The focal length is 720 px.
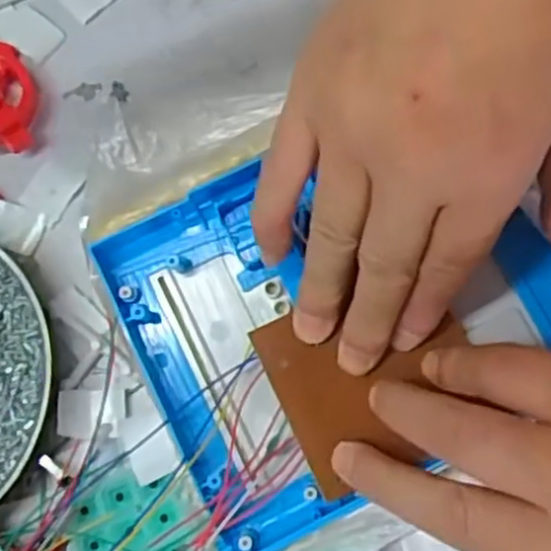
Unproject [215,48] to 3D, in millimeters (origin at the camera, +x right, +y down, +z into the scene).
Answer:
(-28, -107, 335)

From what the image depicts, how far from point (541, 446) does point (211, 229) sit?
0.148 meters

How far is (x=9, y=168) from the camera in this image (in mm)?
332

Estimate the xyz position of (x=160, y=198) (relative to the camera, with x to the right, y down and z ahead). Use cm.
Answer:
(-4.6, -3.1, 28.6)

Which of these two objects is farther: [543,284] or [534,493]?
[543,284]

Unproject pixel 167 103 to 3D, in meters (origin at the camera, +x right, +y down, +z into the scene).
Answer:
(-0.049, -0.079, 0.325)

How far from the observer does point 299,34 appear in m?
0.330

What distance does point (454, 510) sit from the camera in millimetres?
220

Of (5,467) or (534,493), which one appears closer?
(534,493)

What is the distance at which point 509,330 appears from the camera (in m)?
0.280

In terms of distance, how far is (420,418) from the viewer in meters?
0.227

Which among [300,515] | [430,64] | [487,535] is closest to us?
[430,64]

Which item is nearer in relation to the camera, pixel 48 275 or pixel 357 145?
pixel 357 145

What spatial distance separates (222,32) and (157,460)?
0.195 m

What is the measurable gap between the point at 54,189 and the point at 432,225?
18.6 centimetres

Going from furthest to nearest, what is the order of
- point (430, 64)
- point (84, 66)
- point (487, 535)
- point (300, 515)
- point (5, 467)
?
1. point (84, 66)
2. point (5, 467)
3. point (300, 515)
4. point (487, 535)
5. point (430, 64)

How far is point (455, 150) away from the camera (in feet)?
0.646

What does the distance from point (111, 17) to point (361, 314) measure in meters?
0.199

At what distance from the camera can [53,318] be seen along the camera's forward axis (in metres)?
0.315

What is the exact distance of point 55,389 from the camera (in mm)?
311

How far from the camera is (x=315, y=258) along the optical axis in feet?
0.809

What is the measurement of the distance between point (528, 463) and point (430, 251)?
0.068 m

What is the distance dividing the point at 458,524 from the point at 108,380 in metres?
0.161
